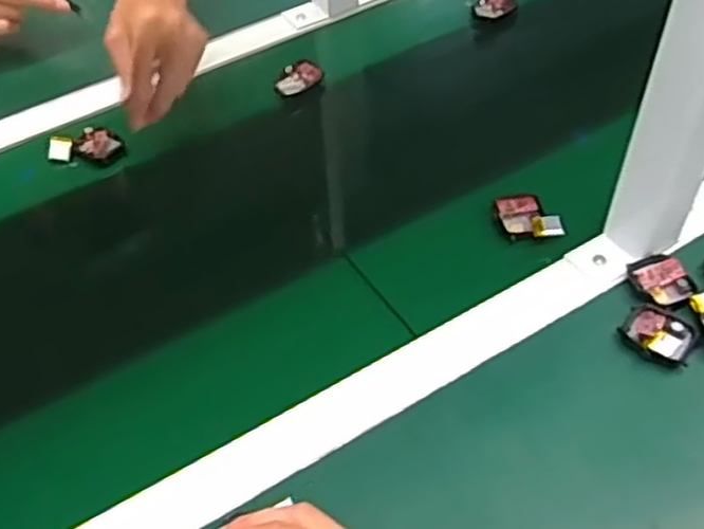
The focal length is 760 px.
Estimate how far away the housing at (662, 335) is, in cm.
52.0
